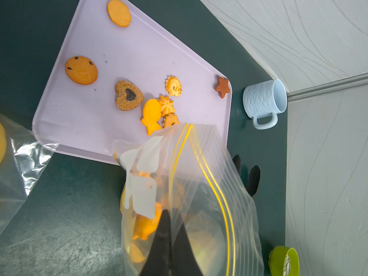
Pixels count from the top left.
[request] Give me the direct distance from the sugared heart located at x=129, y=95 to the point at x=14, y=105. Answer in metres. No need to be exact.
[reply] 0.15m
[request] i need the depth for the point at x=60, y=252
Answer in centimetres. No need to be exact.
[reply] 20cm
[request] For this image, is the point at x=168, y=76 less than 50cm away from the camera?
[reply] yes
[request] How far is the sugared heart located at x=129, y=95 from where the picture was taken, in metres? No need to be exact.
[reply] 0.26m
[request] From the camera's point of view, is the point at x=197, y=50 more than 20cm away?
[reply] yes
